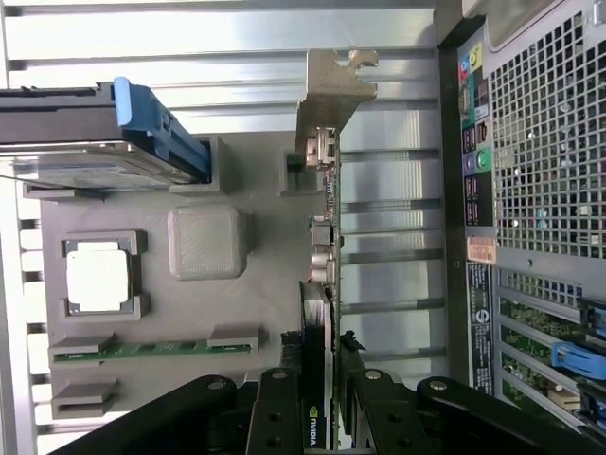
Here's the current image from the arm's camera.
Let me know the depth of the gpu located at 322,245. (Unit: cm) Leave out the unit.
15.0
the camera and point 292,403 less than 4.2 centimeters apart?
No.
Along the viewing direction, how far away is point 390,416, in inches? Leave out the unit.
3.3
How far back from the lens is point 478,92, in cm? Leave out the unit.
25.1
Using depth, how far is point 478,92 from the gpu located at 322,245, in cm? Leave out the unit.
18.0
